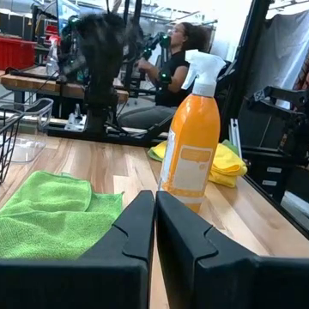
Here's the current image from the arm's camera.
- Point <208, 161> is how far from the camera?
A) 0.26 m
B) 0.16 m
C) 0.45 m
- C
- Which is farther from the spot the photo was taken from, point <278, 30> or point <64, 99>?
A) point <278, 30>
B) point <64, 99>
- A
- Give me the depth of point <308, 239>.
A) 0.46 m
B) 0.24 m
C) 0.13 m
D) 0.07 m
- A
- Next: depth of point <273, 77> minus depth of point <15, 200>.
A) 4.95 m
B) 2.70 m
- B
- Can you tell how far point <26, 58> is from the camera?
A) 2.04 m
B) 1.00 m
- A
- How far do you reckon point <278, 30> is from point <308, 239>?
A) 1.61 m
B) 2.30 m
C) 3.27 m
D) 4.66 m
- C
